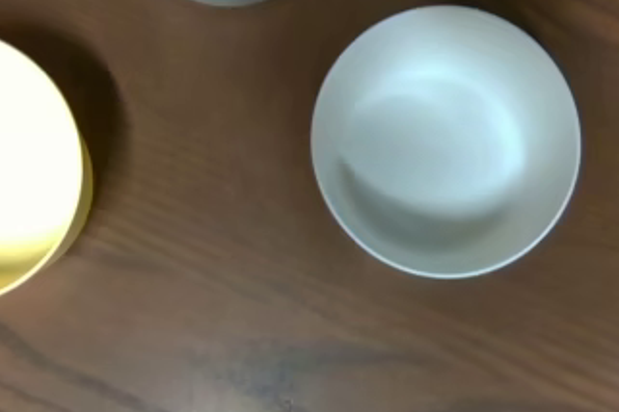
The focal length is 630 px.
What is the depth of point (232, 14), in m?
0.314
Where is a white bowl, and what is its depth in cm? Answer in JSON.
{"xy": [446, 137], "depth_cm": 31.8}
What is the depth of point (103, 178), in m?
0.312
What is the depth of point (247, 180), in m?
0.316
